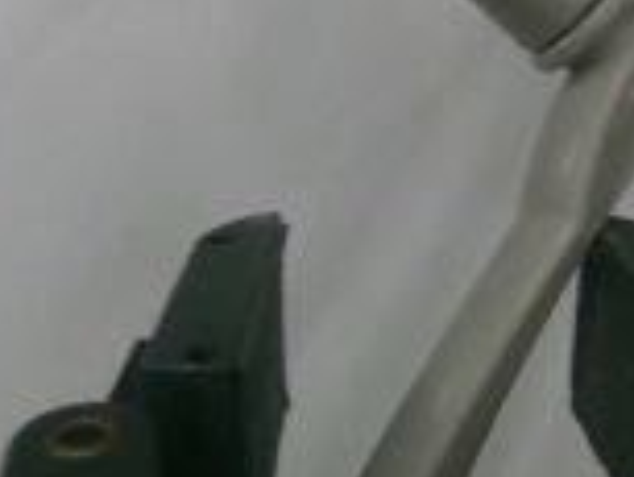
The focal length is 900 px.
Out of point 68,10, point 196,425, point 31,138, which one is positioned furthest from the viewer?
point 68,10

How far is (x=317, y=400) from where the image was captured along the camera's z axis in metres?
0.18

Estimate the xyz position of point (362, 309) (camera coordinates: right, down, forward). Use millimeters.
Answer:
(10, 15, 192)

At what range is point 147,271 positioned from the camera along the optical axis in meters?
0.20

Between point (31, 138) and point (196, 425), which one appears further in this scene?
point (31, 138)

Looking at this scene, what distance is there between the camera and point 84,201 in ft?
0.70

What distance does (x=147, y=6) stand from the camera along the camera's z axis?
0.801 feet

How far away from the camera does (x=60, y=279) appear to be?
20.4 cm

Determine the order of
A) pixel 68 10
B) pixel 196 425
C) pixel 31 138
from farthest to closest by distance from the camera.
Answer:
pixel 68 10, pixel 31 138, pixel 196 425

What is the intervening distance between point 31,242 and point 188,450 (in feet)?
0.48

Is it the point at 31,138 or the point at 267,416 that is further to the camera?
the point at 31,138

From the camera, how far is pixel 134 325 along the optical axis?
19.6 centimetres

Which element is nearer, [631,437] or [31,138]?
[631,437]

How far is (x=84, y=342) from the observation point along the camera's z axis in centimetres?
19.5

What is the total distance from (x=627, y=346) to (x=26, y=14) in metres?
0.21

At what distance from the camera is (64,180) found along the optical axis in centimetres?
21.8

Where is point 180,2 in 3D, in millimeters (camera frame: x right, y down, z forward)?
(-37, -64, 244)

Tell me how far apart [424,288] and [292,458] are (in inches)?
1.78

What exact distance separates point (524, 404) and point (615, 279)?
0.09 metres

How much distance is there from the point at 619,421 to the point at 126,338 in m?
0.13

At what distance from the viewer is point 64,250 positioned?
0.21m

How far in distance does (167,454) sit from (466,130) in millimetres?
151

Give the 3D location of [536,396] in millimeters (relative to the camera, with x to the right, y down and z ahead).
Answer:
(44, 31, 178)
